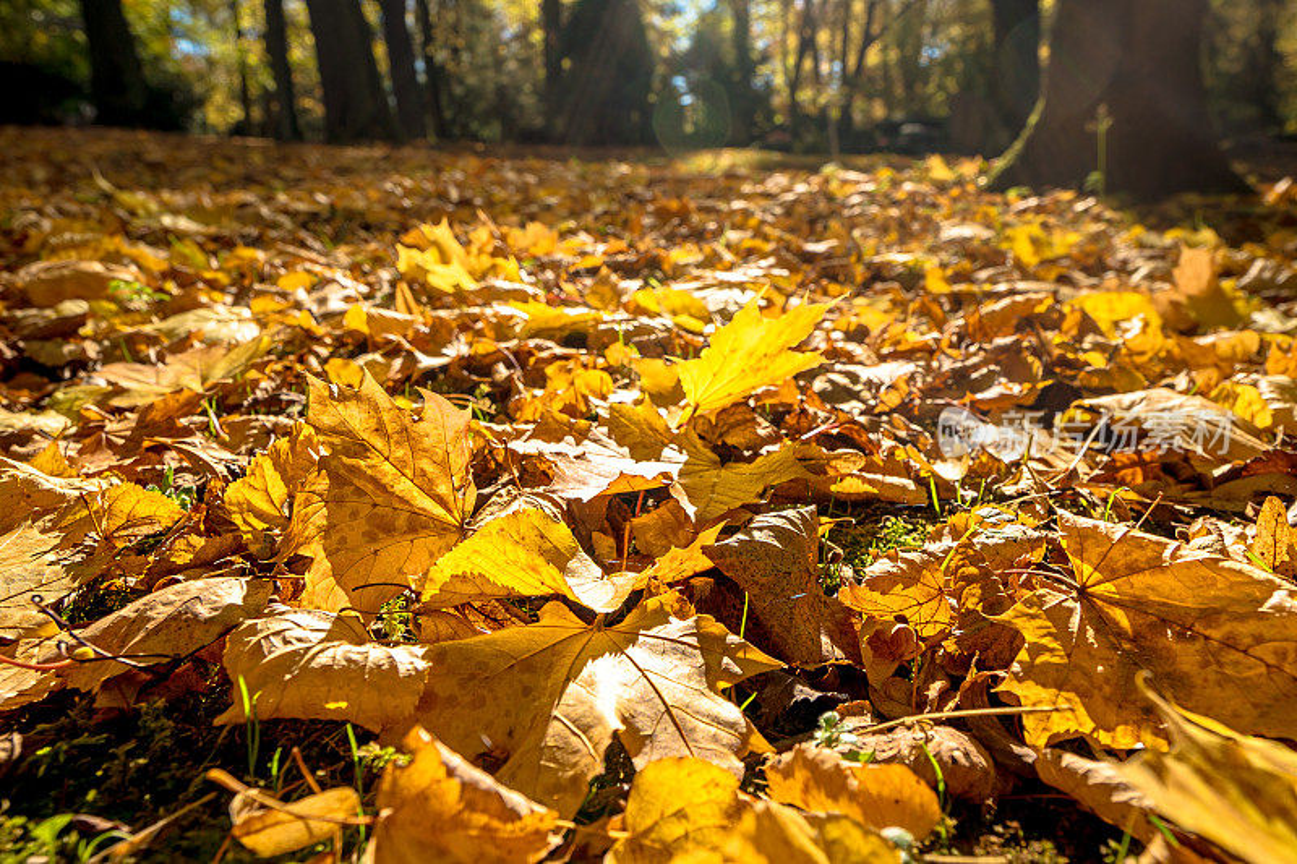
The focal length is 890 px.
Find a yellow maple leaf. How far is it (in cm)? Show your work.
Pixel: (388, 487)
Opposite edges: (376, 381), (376, 610)
Apparent span = 610 - 381 = 229 px
Real span: about 9.9 cm
Depth = focal length * real span / apparent span = 890 * 9.9 / 229 = 38.5 cm
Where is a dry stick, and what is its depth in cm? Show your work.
Pixel: (962, 714)
Opposite edges: (856, 730), (1070, 705)
Apparent span = sqrt((1070 - 856)^2 + (730 - 705)^2) = 215 px
Real span: about 7.5 cm
Depth = focal length * real span / apparent span = 890 * 7.5 / 215 = 31.0 cm
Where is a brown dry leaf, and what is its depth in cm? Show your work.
Pixel: (590, 696)
Opposite edges: (419, 712), (779, 667)
Apparent span = sqrt((779 - 419)^2 + (712 - 667)^2) = 363 px
Real span: about 13.1 cm
Depth = focal length * real span / apparent span = 890 * 13.1 / 363 = 32.1 cm
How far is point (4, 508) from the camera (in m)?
0.442
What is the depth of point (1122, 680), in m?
0.332
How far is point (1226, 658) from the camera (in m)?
0.331
